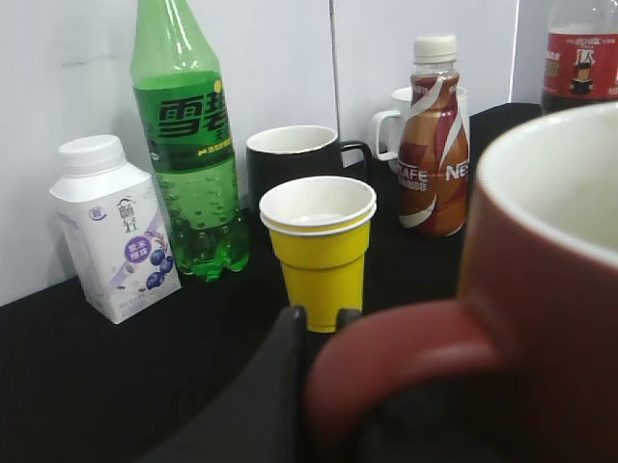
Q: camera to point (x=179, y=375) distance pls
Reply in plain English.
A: Approximately 0.274 m.
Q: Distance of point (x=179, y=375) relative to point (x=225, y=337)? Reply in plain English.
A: Best guess: 0.038 m.
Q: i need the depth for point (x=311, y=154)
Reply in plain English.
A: I'd estimate 0.373 m.
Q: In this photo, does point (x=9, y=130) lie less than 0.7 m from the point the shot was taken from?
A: Yep
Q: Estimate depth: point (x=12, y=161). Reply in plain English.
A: 0.341 m or so.
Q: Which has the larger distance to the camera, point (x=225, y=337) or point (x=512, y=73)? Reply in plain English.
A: I'd go with point (x=512, y=73).
